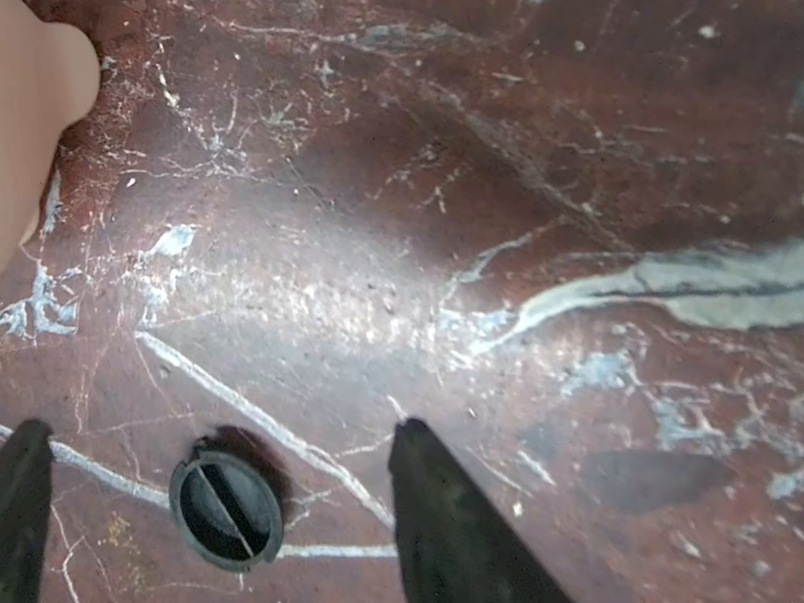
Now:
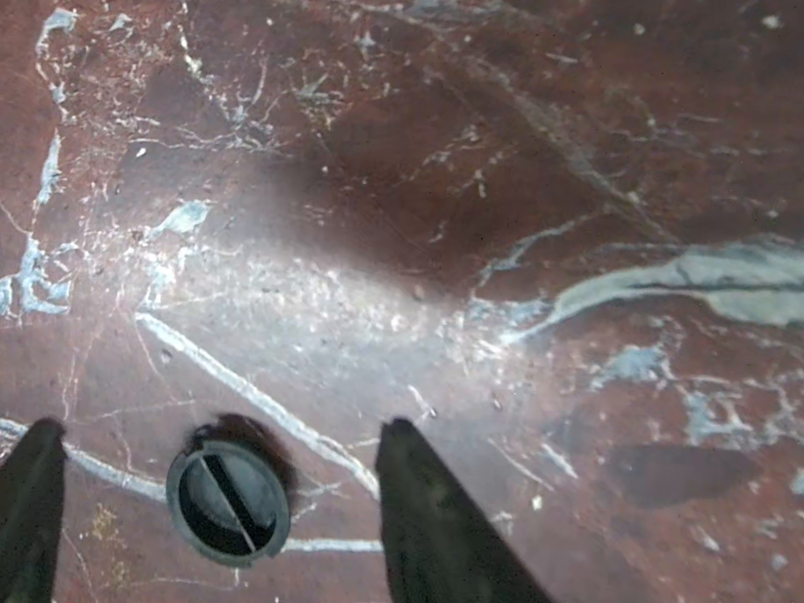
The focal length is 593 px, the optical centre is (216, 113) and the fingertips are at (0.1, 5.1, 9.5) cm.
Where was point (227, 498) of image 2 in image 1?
[225, 505]
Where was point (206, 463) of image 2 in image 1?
[204, 472]
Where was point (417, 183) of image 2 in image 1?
[381, 201]
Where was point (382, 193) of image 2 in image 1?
[349, 212]
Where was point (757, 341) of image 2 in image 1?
[720, 346]
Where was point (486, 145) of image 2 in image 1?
[443, 163]
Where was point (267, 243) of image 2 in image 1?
[248, 263]
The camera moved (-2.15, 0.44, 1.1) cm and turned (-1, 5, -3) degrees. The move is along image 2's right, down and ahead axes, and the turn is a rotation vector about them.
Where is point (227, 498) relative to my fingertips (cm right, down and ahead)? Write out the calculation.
In image 1: (225, 505)
Lens distortion: small
Without the rotation = (225, 505) rotated by (1, -5, 3) degrees = (153, 490)
Disparity in x = 153 - 227 = -74 px
Pixels from centre = 153 - 216 = -63 px
Depth = (focal length * move right - pixels from centre * move ahead) / disparity = (593 * (-2.15) - (-63) * 1.1) / (-74) = (-1274.95 - (-69.3)) / (-74) = -1205.65 / (-74) = 16.3 cm
Right of the camera ~ 0.3 cm
Down from the camera ~ 9.9 cm
From the fingertips = (right, down, depth) - fingertips = (0.3, 9.9, 16.3) - (0.1, 5.1, 9.5) = (0.2, 4.8, 6.8) cm
Between the fingers? no
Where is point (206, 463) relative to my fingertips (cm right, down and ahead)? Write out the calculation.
In image 1: (204, 472)
Lens distortion: small
Without the rotation = (204, 472) rotated by (1, -5, 3) degrees = (134, 458)
Disparity in x = 134 - 206 = -72 px
Pixels from centre = 134 - 216 = -82 px
Depth = (focal length * move right - pixels from centre * move ahead) / disparity = (593 * (-2.15) - (-82) * 1.1) / (-72) = (-1274.95 - (-90.2)) / (-72) = -1184.75 / (-72) = 16.5 cm
Right of the camera ~ -0.3 cm
Down from the camera ~ 9.1 cm
From the fingertips = (right, down, depth) - fingertips = (-0.3, 9.1, 16.5) - (0.1, 5.1, 9.5) = (-0.4, 4.0, 7.0) cm
Between the fingers? no
